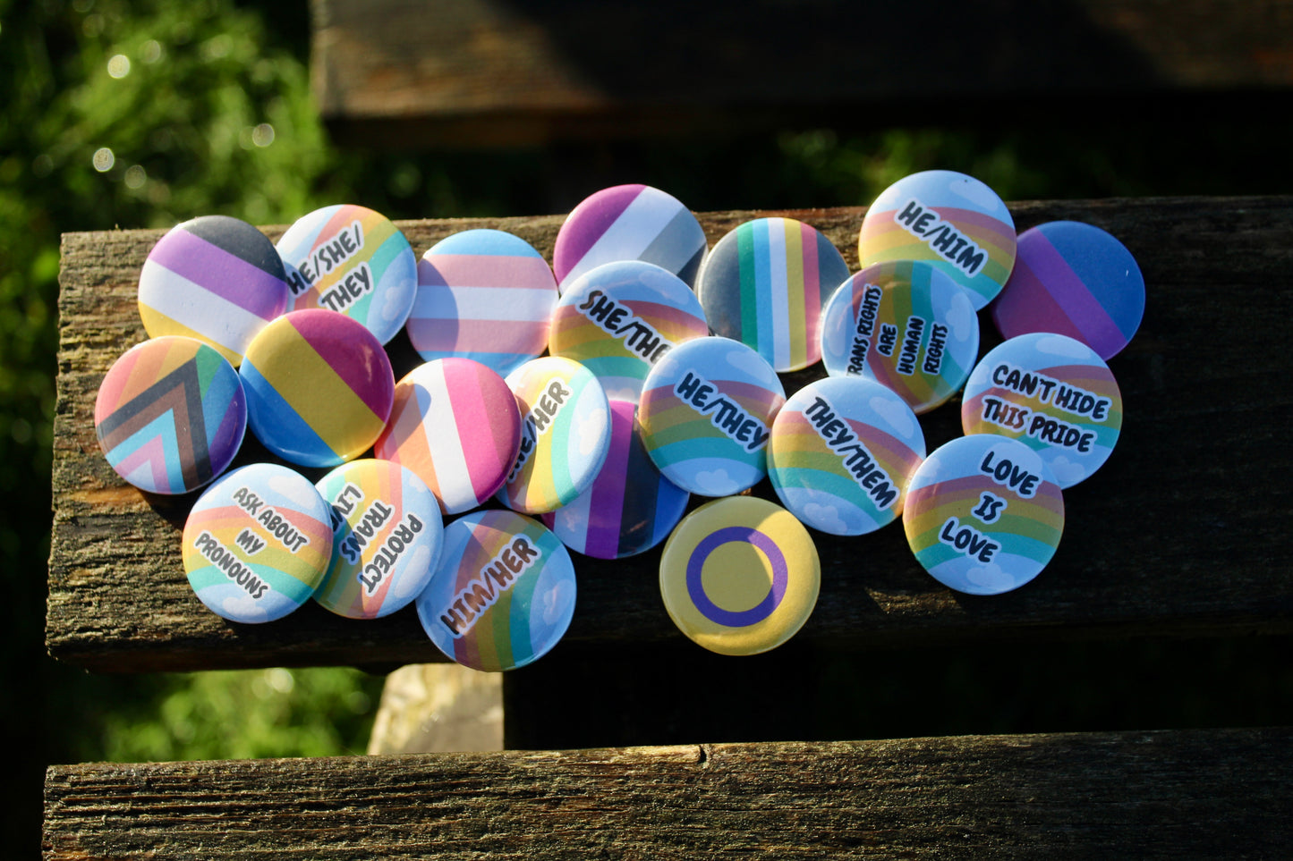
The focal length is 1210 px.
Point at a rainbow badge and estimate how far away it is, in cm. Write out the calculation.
Location: (982, 515)
Edge pixels: (961, 437), (1006, 591)
Size in the image = sqrt((1006 - 961)^2 + (591 - 437)^2) = 160 px
Physical size: about 3.2 cm
Depth = focal length * physical size / size in the image = 1210 * 3.2 / 160 = 24.2 cm
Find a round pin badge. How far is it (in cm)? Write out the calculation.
Location: (845, 454)
Edge pixels: (828, 532), (862, 377)
Size in the image = sqrt((862 - 828)^2 + (532 - 377)^2) = 159 px
Physical size: about 3.2 cm
Depth = focal length * physical size / size in the image = 1210 * 3.2 / 159 = 24.4 cm
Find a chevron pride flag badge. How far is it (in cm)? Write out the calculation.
Location: (171, 415)
Edge pixels: (147, 490), (193, 339)
Size in the image = sqrt((193 - 147)^2 + (490 - 339)^2) = 158 px
Physical size: about 3.2 cm
Depth = focal length * physical size / size in the image = 1210 * 3.2 / 158 = 24.5 cm
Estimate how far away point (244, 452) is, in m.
0.250
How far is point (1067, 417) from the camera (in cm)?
24.9
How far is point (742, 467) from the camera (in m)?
0.246
